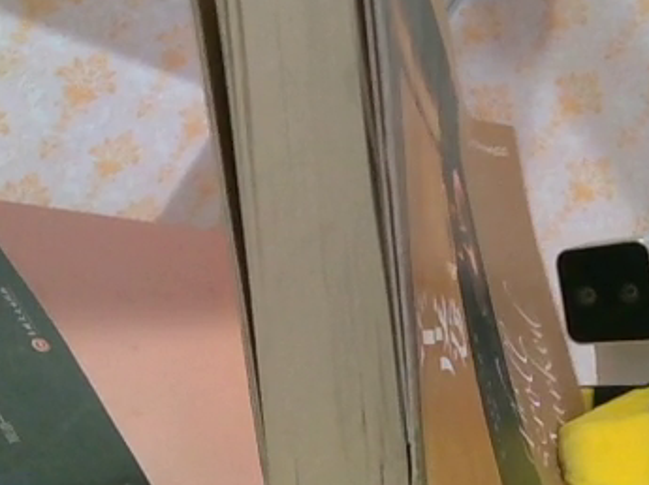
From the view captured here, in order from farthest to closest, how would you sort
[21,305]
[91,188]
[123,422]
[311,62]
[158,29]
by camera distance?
[91,188] → [158,29] → [123,422] → [21,305] → [311,62]

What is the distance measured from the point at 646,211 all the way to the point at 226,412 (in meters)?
0.547

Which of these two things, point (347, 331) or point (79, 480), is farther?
point (79, 480)

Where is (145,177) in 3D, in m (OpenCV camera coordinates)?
(-0.178, -0.064, 0.755)

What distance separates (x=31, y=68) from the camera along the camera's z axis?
588 millimetres

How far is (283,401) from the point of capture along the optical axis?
6.2 centimetres

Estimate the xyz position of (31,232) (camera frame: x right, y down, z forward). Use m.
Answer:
(-0.139, -0.004, 0.358)

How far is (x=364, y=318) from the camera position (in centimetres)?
6.1

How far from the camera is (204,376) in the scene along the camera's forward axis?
35.4 cm

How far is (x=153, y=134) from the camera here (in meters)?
0.723

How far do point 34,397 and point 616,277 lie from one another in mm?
221

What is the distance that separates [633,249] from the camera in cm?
28.8

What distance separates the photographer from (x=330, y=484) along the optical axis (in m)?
0.062

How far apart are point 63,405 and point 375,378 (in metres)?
0.204

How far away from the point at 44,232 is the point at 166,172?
411mm

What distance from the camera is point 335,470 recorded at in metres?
0.062

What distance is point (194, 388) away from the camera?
34.2 centimetres

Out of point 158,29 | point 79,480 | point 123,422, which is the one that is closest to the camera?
point 79,480

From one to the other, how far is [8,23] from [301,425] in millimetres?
566

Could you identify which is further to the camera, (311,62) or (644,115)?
(644,115)

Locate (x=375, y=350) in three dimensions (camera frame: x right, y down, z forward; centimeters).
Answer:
(0.4, 0.9, 6.1)

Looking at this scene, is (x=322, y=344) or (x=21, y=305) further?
(x=21, y=305)
